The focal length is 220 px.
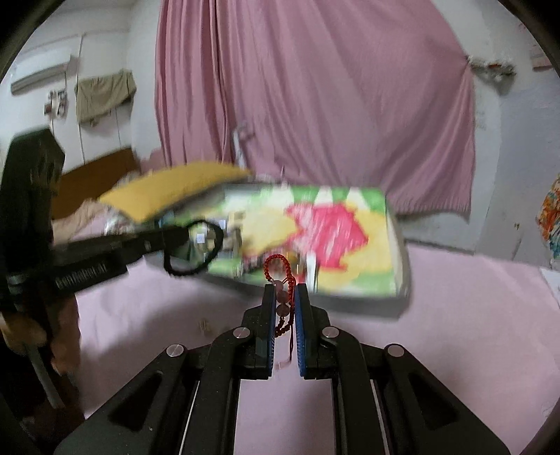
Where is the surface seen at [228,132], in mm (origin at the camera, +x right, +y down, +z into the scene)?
(-376, -738, 1379)

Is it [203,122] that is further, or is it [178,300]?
[203,122]

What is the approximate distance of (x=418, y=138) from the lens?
36.36 inches

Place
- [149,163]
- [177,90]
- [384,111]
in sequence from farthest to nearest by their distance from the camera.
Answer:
[149,163], [177,90], [384,111]

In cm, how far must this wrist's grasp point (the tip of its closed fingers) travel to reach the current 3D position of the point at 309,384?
8.2

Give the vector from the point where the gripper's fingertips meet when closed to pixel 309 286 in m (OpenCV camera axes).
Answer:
(0.029, 0.018, 0.095)

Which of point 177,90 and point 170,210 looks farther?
point 177,90

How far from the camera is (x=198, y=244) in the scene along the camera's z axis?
0.267 metres

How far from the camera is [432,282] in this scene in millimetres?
210

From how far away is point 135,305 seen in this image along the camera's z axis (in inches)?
8.33

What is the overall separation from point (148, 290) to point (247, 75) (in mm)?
1480

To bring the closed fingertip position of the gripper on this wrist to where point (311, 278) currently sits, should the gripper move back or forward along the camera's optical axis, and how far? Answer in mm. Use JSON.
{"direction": "forward", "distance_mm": 103}

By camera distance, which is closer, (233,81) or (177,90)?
(233,81)

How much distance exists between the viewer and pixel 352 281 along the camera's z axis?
22.6cm

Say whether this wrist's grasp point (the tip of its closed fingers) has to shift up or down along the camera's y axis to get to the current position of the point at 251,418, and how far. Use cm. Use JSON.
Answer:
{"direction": "down", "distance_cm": 9.7}

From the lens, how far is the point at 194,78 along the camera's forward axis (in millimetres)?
1245

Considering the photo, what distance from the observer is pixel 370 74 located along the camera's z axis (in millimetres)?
839

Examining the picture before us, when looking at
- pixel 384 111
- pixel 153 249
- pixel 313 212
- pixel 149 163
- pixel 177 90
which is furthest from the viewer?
pixel 149 163

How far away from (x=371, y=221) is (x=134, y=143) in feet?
9.196

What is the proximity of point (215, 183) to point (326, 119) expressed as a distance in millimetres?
769

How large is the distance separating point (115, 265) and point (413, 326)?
0.803ft

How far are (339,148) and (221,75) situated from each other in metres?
0.984

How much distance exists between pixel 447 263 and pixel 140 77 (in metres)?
2.839

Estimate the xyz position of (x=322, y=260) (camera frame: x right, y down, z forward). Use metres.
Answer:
(0.052, 0.031, 0.265)

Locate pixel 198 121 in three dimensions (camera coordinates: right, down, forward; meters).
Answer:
(-0.660, -0.911, 1.458)

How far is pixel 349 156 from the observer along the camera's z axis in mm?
1179

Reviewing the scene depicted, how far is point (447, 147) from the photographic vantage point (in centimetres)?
86.2
